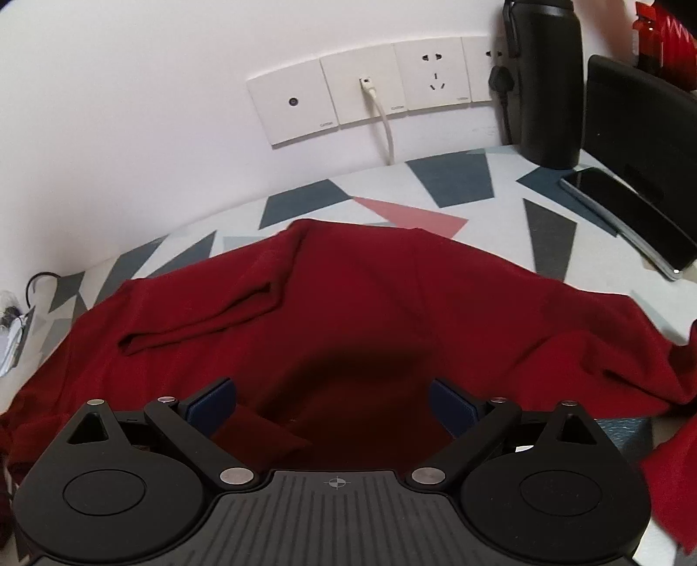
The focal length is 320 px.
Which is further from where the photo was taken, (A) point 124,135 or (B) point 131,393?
(A) point 124,135

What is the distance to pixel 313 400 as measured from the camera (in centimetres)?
18.4

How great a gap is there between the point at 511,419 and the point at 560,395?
3.92 inches

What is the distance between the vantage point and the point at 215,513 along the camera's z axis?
45mm

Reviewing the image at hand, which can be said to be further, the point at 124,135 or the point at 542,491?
the point at 124,135

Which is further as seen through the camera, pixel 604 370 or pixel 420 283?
pixel 420 283

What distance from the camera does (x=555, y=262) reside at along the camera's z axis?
0.214 m

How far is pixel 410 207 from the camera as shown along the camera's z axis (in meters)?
0.302

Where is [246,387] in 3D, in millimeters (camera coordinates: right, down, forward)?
(-55, 53, 201)

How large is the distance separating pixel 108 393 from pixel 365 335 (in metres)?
0.222

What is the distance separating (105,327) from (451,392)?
0.325m

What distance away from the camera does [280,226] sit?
13.31 inches

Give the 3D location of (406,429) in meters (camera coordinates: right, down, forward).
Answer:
(0.038, 0.065, 0.159)

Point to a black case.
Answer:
[641, 130]

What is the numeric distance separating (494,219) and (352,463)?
0.769ft

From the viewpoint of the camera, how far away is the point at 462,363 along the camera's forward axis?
0.568 feet

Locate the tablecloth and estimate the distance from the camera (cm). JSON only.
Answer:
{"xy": [500, 217], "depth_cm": 26.2}

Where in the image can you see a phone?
(627, 213)

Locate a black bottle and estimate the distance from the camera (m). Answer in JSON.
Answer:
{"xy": [549, 82], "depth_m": 0.227}

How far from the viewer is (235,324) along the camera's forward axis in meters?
0.241

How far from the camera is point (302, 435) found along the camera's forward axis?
0.170 m
